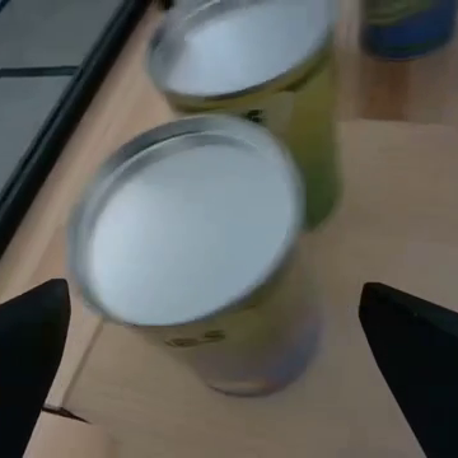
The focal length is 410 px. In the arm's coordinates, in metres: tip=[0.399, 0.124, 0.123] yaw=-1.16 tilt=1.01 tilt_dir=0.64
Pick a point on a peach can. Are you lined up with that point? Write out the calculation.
Peach can: at (191, 242)
Spot straight below the gripper: (225, 305)
Error right in the picture ≈ -0.005 m
Error up in the picture ≈ 0.013 m
Picture right, in the arm's axes = (cos(yaw), sin(yaw)) = (cos(-1.16), sin(-1.16)) = (0.399, -0.917)
Picture up, in the arm's axes = (-sin(yaw), cos(yaw)) = (0.917, 0.399)
Move = error right × picture right + error up × picture up = -0.005 × (0.399, -0.917) + 0.013 × (0.917, 0.399) = (0.010, 0.010) m
New position = tip + move = (0.399, 0.124) + (0.010, 0.010) = (0.409, 0.134) m
Distance to move = √(0.010² + 0.010²) = 0.014 m
Lined up (within 0.02 m)? 0.014 < 0.02, so yes
